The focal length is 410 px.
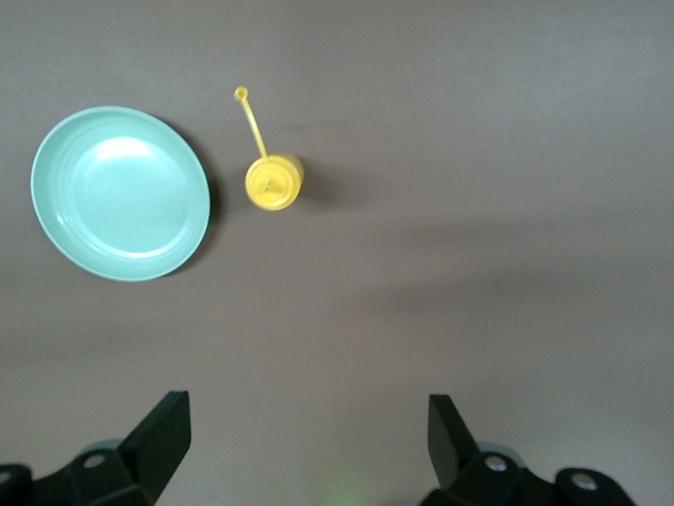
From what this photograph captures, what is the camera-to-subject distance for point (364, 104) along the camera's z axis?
0.48 m

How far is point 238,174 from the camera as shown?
48.9cm

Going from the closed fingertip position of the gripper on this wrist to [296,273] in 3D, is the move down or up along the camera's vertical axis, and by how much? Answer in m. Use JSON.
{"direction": "up", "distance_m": 0.036}

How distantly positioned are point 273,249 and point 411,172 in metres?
0.20

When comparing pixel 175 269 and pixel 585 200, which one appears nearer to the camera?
pixel 175 269

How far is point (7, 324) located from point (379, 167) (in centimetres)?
51.6

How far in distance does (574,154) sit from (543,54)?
0.13m

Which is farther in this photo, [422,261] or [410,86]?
[422,261]

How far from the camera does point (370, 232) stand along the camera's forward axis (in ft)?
1.69

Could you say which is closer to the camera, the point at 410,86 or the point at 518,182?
the point at 410,86

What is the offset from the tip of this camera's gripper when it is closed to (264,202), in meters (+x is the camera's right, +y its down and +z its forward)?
(-0.055, -0.105, 0.193)

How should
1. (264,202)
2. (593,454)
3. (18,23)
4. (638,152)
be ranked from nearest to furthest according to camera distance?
(264,202)
(18,23)
(638,152)
(593,454)

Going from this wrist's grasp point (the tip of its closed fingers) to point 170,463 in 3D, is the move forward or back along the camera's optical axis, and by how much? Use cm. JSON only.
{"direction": "back", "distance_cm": 2.9}

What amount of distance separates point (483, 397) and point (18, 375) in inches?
25.29

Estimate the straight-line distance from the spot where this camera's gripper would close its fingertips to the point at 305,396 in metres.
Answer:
0.43

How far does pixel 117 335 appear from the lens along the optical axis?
0.53 meters

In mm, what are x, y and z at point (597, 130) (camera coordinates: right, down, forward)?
(320, -154, 501)

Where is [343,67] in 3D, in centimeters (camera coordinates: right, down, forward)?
(0.5, -21.3, 46.4)

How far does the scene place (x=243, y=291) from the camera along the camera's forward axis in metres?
0.53

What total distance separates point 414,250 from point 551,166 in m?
0.20

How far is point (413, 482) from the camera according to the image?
621 millimetres

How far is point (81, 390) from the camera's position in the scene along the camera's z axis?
0.55m

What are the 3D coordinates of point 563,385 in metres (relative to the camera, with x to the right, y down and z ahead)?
(0.328, 0.191, 0.592)

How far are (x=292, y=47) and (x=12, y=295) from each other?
463 mm

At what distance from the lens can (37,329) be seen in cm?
52.5

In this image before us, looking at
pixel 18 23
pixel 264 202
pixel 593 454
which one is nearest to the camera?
pixel 264 202

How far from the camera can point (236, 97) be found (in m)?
0.47
